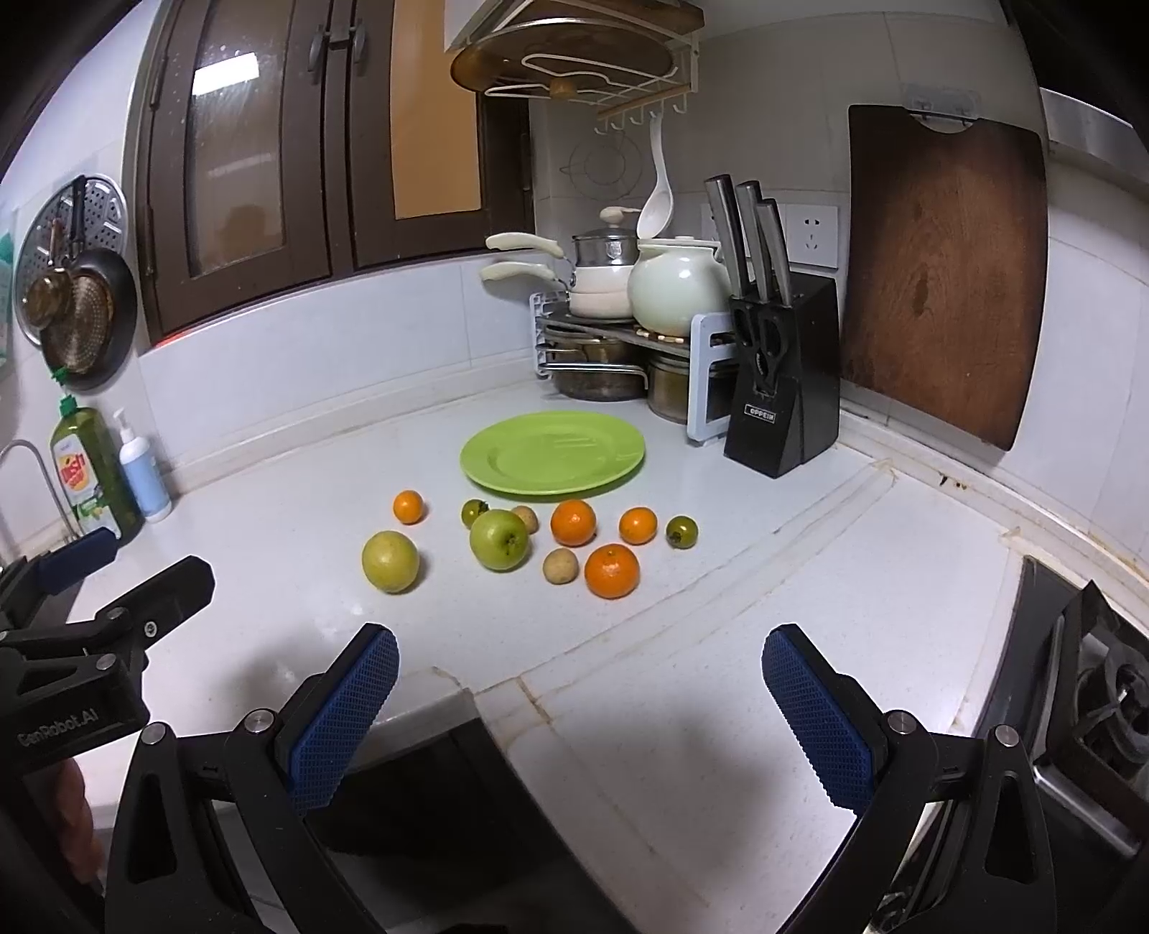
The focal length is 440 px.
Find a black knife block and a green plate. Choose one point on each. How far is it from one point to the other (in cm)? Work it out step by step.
Black knife block: pixel (788, 394), depth ≈ 43.6 cm
Green plate: pixel (540, 452), depth ≈ 54.7 cm
Gap in the image plane ≈ 28.1 cm
Depth gap = 54.7 − 43.6 = 11.1 cm
Total distance = √(gap in the image plane² + depth gap²) = √(28.1² + 11.1²) = 30.2 cm
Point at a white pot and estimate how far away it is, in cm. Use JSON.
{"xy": [676, 283], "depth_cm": 48.2}
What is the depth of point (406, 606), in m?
0.329
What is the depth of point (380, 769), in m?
0.241
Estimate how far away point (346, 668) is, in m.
0.082
